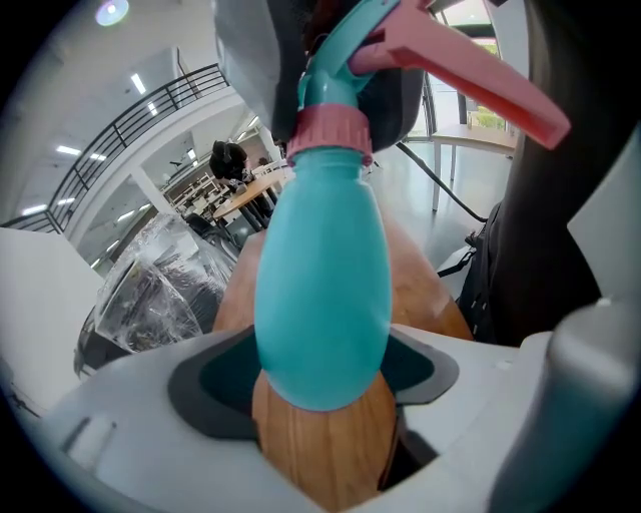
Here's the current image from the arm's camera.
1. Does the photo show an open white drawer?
no
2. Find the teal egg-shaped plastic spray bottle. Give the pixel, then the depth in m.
(326, 262), 0.053 m
